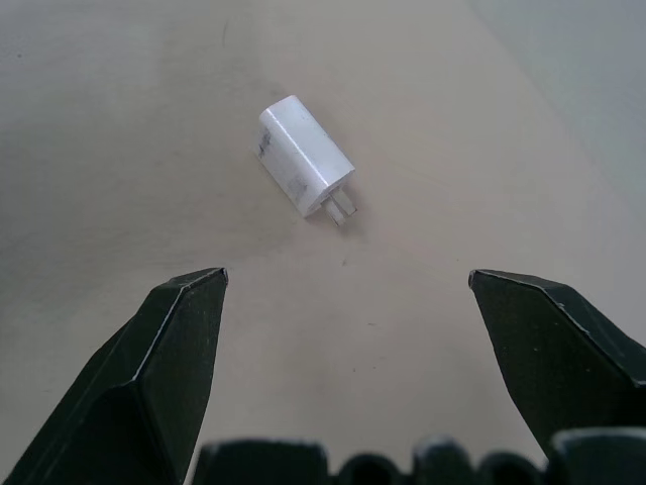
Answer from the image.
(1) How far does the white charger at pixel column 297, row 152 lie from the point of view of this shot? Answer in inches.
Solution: I'd estimate 7.1 in.
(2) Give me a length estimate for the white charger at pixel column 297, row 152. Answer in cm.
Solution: About 6.6 cm, I think.
